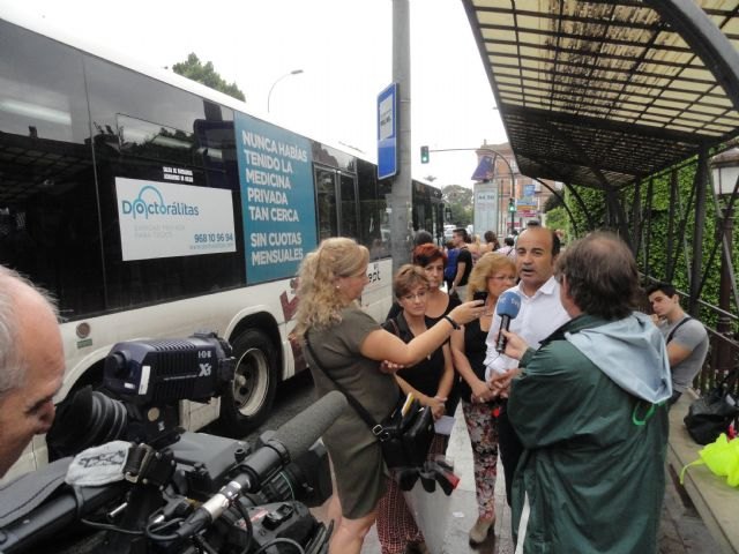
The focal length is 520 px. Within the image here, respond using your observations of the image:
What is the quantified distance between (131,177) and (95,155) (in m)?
0.29

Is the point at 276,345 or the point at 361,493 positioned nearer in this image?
the point at 361,493

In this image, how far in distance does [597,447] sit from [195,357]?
133cm

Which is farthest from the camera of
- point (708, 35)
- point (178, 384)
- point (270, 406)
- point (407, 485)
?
point (270, 406)

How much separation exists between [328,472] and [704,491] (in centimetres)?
235

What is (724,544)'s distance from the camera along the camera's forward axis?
2369 millimetres

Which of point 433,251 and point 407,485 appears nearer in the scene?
point 407,485

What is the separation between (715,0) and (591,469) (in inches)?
90.7

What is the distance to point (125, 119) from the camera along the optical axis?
3.87 metres

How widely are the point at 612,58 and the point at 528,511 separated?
288cm

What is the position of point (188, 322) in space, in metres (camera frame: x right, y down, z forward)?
(-1.50, 0.38, 4.33)

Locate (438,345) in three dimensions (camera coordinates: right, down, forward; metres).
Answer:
(0.32, 0.32, 2.40)

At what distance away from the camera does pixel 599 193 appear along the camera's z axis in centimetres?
1180

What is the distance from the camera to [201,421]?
4.40 m

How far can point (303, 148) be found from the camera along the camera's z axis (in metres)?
6.24

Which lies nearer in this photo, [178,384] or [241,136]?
[178,384]

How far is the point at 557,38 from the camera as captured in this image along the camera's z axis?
335 cm

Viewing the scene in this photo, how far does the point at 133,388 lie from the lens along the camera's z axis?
1.02 meters

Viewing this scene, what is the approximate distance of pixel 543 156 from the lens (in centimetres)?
805

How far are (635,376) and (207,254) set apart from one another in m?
3.71

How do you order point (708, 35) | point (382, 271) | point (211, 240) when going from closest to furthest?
1. point (708, 35)
2. point (211, 240)
3. point (382, 271)

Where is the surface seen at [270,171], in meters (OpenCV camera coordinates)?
(-1.05, -1.12, 5.54)

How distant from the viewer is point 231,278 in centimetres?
492
